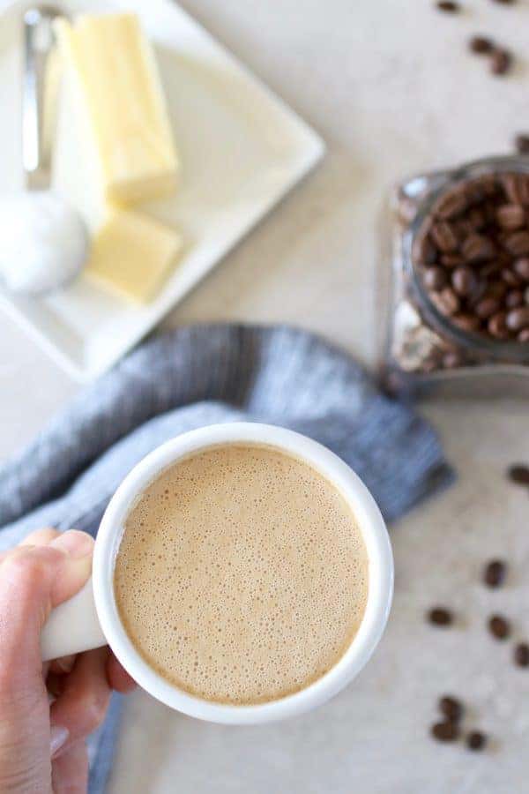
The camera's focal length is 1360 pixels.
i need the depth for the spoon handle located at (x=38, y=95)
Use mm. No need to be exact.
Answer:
593 mm
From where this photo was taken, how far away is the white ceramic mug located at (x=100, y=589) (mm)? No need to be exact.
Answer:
411 mm
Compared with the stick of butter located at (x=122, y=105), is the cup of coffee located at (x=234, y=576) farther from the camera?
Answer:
no
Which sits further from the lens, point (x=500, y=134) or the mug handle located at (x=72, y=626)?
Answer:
point (x=500, y=134)
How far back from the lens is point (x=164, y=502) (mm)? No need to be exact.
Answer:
430 mm
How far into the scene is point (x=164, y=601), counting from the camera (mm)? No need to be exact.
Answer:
429 mm
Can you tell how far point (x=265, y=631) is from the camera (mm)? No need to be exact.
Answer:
431 mm
